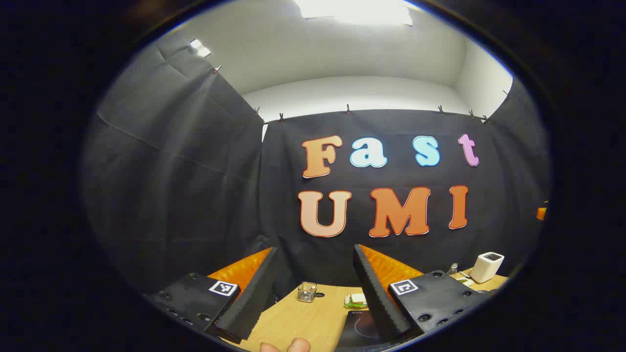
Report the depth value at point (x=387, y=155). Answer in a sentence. Point (x=387, y=155) lies at roughly 860 mm from the camera.
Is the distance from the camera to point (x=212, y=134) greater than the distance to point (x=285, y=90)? nope
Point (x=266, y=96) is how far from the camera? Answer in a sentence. Point (x=266, y=96) sits 2248 mm from the camera.
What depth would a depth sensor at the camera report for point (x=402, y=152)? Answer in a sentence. Point (x=402, y=152) has a depth from the camera of 835 mm.
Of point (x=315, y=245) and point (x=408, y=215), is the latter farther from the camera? nope
